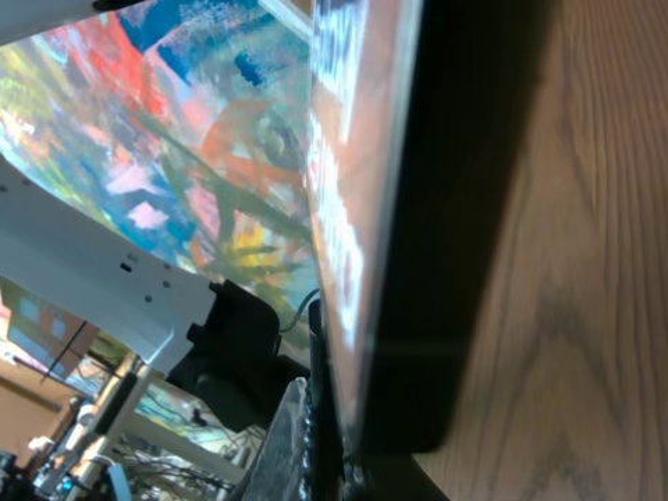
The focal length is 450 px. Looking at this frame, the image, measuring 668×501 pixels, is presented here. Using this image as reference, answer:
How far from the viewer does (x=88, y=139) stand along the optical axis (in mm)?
1089

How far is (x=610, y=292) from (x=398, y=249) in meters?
0.28

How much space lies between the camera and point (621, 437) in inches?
8.77

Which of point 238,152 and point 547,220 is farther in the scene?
point 238,152

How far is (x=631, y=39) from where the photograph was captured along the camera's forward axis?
40.2 centimetres

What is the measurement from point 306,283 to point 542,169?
939 millimetres

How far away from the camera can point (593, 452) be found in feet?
0.75

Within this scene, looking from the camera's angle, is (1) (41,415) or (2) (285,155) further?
(1) (41,415)

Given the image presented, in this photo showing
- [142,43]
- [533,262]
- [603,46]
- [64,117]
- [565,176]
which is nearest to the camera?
[533,262]

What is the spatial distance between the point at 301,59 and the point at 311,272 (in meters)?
0.60

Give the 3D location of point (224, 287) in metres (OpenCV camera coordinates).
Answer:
(-0.085, 0.028, 0.346)

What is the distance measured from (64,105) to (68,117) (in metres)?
0.04

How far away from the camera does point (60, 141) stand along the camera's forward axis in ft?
3.69

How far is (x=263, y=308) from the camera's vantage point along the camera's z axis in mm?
359

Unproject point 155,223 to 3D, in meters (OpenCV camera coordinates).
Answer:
(-0.515, -0.078, 1.279)

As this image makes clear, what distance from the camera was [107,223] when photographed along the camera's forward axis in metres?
1.35

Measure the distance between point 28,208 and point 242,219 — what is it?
881 millimetres

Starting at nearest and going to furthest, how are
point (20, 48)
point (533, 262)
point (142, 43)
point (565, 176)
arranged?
point (533, 262) → point (565, 176) → point (142, 43) → point (20, 48)

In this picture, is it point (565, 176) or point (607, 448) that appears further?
point (565, 176)

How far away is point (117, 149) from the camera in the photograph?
108.7cm

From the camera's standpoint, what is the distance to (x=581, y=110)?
0.40 meters

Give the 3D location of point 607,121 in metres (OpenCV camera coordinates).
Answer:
(0.216, -0.102, 0.363)
